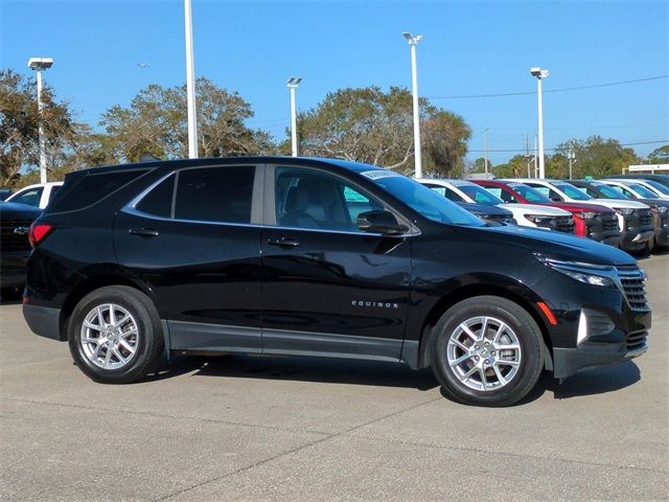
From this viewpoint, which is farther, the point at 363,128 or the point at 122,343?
the point at 363,128

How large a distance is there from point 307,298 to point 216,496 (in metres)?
2.40

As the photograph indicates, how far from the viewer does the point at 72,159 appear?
43.5 meters

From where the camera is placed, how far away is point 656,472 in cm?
494

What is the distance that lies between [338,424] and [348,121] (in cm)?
4785

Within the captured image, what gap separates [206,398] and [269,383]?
2.37 feet

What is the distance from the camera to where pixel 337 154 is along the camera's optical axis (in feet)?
173

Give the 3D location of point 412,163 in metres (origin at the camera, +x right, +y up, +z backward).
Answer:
(4.89, 5.48, -54.84)

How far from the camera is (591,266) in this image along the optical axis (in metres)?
6.39

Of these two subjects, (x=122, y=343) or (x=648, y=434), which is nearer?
(x=648, y=434)

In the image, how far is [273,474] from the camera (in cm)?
500

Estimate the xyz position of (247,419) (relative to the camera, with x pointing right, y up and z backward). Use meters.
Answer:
(-0.62, -1.21, -6.24)

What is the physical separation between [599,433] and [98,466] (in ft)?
10.5

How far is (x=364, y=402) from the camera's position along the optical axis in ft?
22.1

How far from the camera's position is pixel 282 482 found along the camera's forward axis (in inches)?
191

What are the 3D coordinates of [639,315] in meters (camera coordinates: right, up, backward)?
(2.29, -0.48, -6.57)

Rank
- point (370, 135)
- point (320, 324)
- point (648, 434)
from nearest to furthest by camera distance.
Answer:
point (648, 434) → point (320, 324) → point (370, 135)

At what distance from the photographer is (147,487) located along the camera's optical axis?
481 centimetres

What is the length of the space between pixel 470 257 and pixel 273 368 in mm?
2516

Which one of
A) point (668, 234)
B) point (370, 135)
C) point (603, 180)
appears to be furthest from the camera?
point (370, 135)

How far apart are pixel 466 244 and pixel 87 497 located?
325 centimetres

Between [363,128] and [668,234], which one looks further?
[363,128]

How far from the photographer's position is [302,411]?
6465 millimetres
